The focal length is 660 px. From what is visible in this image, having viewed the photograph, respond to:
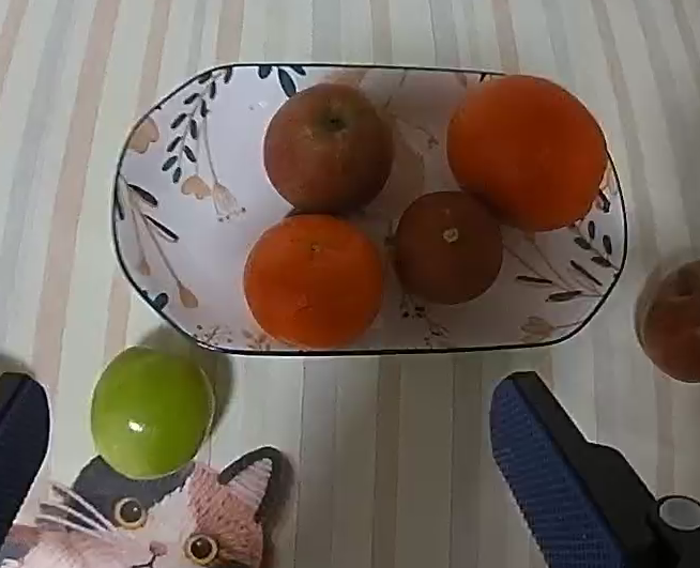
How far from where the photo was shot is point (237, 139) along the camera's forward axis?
0.351 m

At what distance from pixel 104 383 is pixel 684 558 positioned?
0.837ft

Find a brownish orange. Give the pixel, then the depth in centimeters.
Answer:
(446, 246), 29.9 centimeters

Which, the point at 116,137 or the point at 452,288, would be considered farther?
the point at 116,137

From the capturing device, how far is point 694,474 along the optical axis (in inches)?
13.73

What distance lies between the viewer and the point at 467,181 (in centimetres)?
32.4

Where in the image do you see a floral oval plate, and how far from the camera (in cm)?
[155,201], 33.0 cm

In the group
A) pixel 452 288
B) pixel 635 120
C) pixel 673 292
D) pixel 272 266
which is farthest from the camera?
pixel 635 120

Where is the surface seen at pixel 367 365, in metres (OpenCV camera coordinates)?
(0.010, 0.042, 0.340)

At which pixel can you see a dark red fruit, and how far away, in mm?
[693, 321], 316 mm

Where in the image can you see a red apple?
[329, 148]

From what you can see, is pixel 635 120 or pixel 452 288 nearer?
pixel 452 288

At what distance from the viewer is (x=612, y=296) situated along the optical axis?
0.370 m

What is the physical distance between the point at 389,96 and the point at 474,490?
22.1cm

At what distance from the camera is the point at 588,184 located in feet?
1.019

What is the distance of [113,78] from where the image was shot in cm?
36.2

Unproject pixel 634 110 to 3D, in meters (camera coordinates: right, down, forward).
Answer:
(0.198, -0.112, 0.409)

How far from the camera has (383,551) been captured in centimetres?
31.6

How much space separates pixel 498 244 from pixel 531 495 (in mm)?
217

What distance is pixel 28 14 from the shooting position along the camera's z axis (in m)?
0.364

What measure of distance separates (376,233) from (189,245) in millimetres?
99
